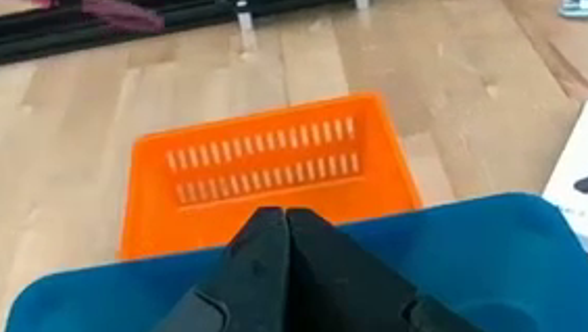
Prompt: Answer this for the image: the spot at pixel (x=586, y=174) closer to the camera than the spot at pixel (x=259, y=285)?
Response: No.

Prompt: Answer this for the image: the spot at pixel (x=309, y=195) closer to the camera than the spot at pixel (x=401, y=88)?
Response: Yes.

Prompt: Answer this for the image: the spot at pixel (x=280, y=55) closer to the camera than the spot at pixel (x=561, y=124)?
Response: No.

Prompt: How far apart, point to point, are the spot at pixel (x=259, y=285) and the spot at pixel (x=309, y=195)? [mm] A rough figure will do.
Response: Roughly 353mm.

Prompt: The spot at pixel (x=9, y=107) — depth? [mm] A rough figure will do.
Response: Roughly 577mm.

